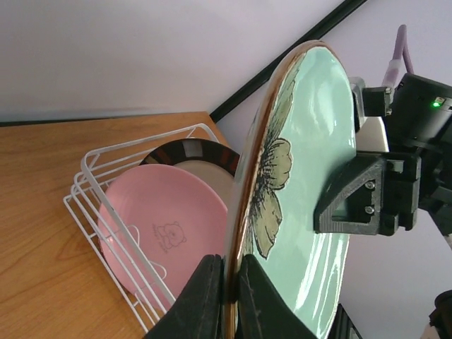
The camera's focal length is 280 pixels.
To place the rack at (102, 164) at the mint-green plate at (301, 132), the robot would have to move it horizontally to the right in the image.
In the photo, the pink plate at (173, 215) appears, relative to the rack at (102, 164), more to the right.
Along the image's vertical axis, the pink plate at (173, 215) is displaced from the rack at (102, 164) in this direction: down.
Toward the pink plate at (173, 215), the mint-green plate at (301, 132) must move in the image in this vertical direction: down.
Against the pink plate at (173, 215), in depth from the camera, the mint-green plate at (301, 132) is closer.
